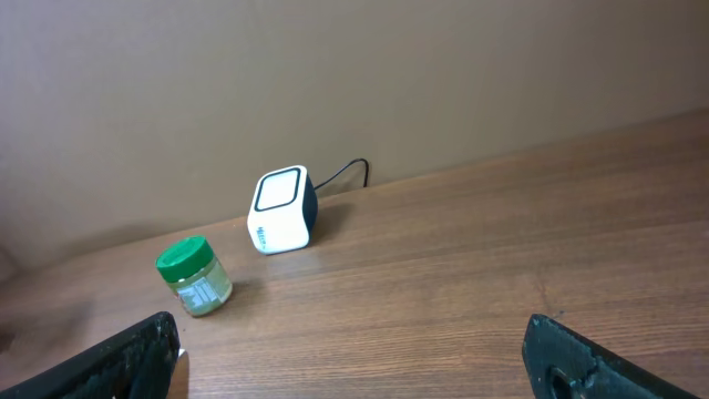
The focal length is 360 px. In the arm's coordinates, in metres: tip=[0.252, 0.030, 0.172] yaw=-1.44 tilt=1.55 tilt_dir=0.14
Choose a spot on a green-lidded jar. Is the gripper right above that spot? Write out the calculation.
Green-lidded jar: pixel (195, 275)
Spot straight below the gripper: below the picture
Offset right in the picture ≈ -0.240 m
Offset up in the picture ≈ 0.277 m
Picture right, in the arm's axes = (cos(yaw), sin(yaw)) = (cos(-1.44), sin(-1.44)) = (0.130, -0.991)
Picture up, in the arm's axes = (-sin(yaw), cos(yaw)) = (0.991, 0.130)
Move = offset right · picture right + offset up · picture up = -0.240 · (0.130, -0.991) + 0.277 · (0.991, 0.130) = (0.243, 0.274) m
Goal = tip + move = (0.252, 0.030) + (0.243, 0.274) = (0.495, 0.304) m
Distance to move = √(0.243² + 0.274²) = 0.366 m
Lined up (within 0.02 m)? 0.366 ≥ 0.02, so no
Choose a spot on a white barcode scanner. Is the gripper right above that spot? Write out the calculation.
White barcode scanner: pixel (281, 208)
Spot straight below the gripper: below the picture
Offset right in the picture ≈ -0.147 m
Offset up in the picture ≈ 0.387 m
Picture right, in the arm's axes = (cos(yaw), sin(yaw)) = (cos(-1.44), sin(-1.44)) = (0.130, -0.991)
Picture up, in the arm's axes = (-sin(yaw), cos(yaw)) = (0.991, 0.130)
Move = offset right · picture right + offset up · picture up = -0.147 · (0.130, -0.991) + 0.387 · (0.991, 0.130) = (0.364, 0.196) m
Goal = tip + move = (0.252, 0.030) + (0.364, 0.196) = (0.616, 0.226) m
Distance to move = √(0.364² + 0.196²) = 0.413 m
Lined up (within 0.02 m)? 0.413 ≥ 0.02, so no
